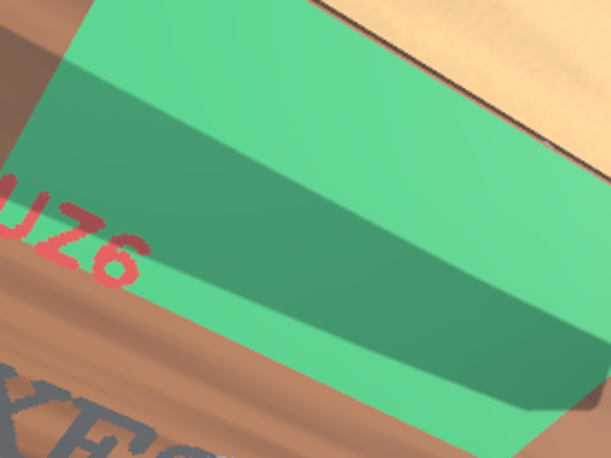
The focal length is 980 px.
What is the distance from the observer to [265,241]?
91 mm

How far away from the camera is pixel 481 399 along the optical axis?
104mm

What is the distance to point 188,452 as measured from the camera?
105mm

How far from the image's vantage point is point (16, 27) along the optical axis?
3.03 inches

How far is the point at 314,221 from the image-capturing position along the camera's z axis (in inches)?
3.54

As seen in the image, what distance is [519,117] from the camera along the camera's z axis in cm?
8.7

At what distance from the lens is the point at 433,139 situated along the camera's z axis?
8.6cm
